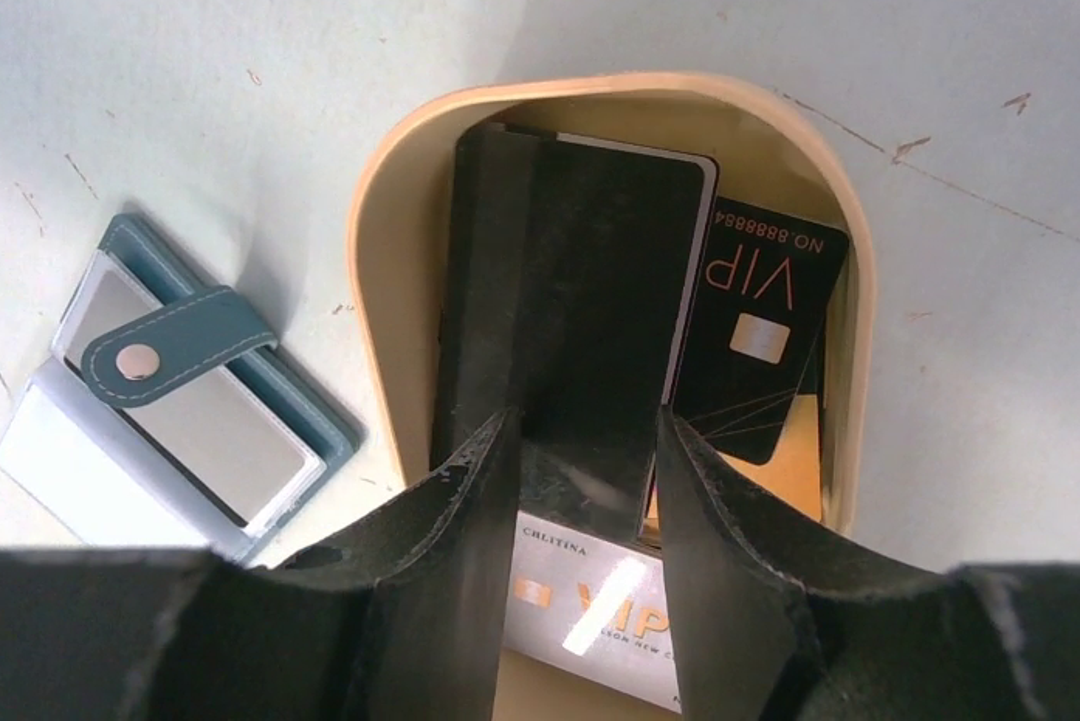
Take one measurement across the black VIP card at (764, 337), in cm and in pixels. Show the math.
Physical size ≈ 2.7 cm
Edge pixels: (689, 317), (812, 350)
Size in pixels = √((812 − 689)² + (350 − 317)²) = 127 px
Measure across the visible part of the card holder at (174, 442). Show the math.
Physical size ≈ 9.9 cm
Edge pixels: (60, 329), (281, 522)
Size in pixels = √((281 − 60)² + (522 − 329)²) = 293 px
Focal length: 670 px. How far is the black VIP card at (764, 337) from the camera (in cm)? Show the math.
Distance from the camera = focal length × physical size / size in pixels = 670 × 2.7 / 127 = 14.2 cm
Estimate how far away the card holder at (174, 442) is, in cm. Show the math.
Distance from the camera = focal length × physical size / size in pixels = 670 × 9.9 / 293 = 22.6 cm
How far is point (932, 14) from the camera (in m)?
0.127
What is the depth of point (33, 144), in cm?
20.7
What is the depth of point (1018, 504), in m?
0.161
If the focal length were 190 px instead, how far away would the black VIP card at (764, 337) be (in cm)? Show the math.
Distance from the camera = focal length × physical size / size in pixels = 190 × 2.7 / 127 = 4.0 cm
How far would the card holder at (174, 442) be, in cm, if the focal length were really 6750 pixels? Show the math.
Distance from the camera = focal length × physical size / size in pixels = 6750 × 9.9 / 293 = 228.1 cm
